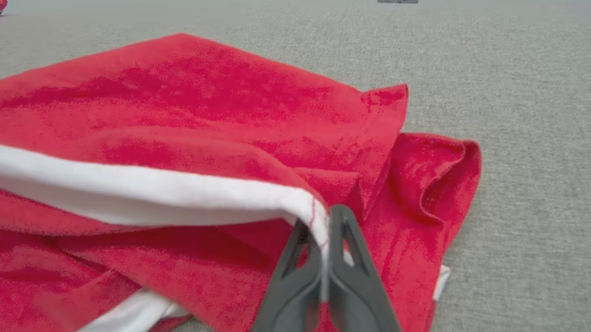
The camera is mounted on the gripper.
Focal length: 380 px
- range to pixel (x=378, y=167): 12.8 centimeters
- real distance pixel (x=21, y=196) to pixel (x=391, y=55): 21.3 centimeters
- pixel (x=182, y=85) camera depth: 16.9 centimeters
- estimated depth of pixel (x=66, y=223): 12.9 centimeters
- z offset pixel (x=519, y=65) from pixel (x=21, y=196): 9.5 centimeters
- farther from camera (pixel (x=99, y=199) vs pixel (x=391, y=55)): Pixel (x=391, y=55)
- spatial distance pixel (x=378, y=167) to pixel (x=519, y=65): 16.2 centimeters
